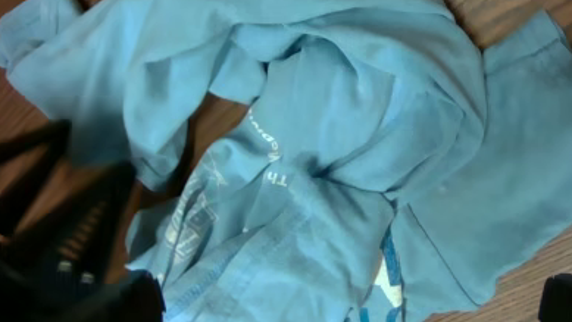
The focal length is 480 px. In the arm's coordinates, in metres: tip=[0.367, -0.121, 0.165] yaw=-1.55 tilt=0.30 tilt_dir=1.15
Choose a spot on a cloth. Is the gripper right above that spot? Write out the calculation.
Cloth: at (418, 153)
Spot straight below the gripper: (433, 108)
Offset right in the picture ≈ -0.007 m
Offset up in the picture ≈ -0.025 m
Picture right, in the arm's axes = (cos(yaw), sin(yaw)) = (cos(-1.55), sin(-1.55)) = (0.021, -1.000)
Picture up, in the arm's axes = (-sin(yaw), cos(yaw)) = (1.000, 0.021)
Move = offset right * picture right + offset up * picture up = -0.007 * (0.021, -1.000) + (-0.025) * (1.000, 0.021) = (-0.025, 0.006) m
New position = tip + move = (0.367, -0.121) + (-0.025, 0.006) = (0.342, -0.115) m
Distance to move = sqrt((-0.025)^2 + 0.006^2) = 0.026 m
Lined up (within 0.02 m)? 0.026 >= 0.02, so no
